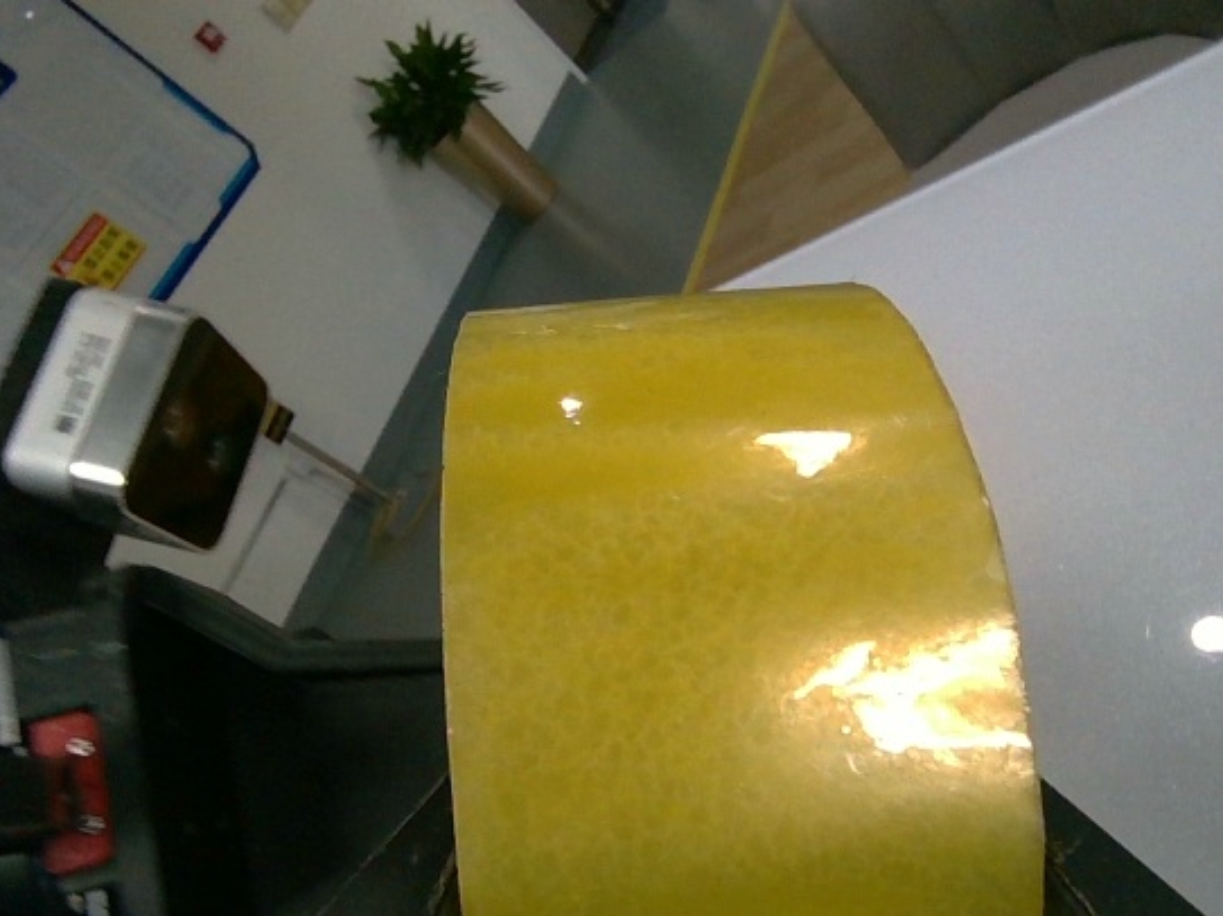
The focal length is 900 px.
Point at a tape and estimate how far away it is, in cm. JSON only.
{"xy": [748, 813], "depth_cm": 6.9}
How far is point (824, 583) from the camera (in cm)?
7.4
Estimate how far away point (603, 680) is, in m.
0.07
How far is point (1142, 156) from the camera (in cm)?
55.5
